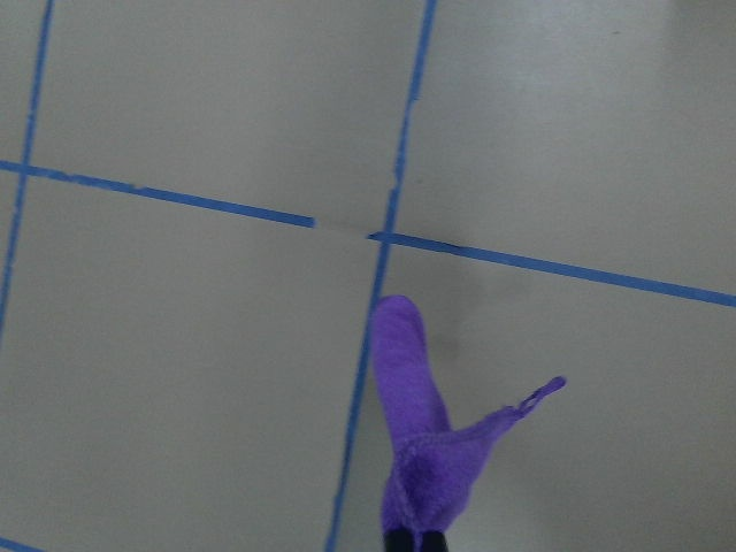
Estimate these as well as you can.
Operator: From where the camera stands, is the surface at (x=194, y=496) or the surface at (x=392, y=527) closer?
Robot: surface at (x=392, y=527)
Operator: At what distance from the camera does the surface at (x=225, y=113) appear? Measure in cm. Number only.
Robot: 53.3
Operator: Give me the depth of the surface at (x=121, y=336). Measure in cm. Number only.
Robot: 54.9
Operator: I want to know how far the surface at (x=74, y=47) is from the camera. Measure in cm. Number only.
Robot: 55.9
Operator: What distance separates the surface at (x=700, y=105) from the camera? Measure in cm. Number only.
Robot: 46.8
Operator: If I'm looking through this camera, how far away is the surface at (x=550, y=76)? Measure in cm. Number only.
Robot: 48.7
